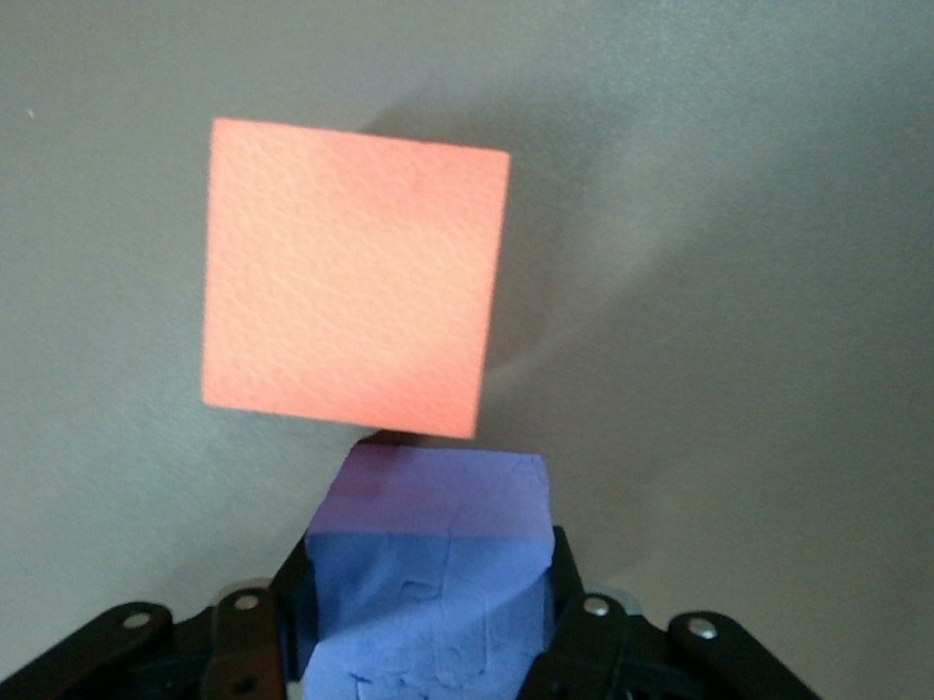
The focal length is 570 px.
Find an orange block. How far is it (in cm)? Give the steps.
Location: (355, 241)
Endpoints: (207, 260), (491, 296)
Span in pixels = √((491 − 207)² + (296 − 260)²) = 286 px
Real span ≈ 5.9 cm
Distance = focal length × real span ÷ span in pixels = 570 × 5.9 ÷ 286 = 11.8 cm
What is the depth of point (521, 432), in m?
0.185
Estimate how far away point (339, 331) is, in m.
0.118
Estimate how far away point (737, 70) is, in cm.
16.2
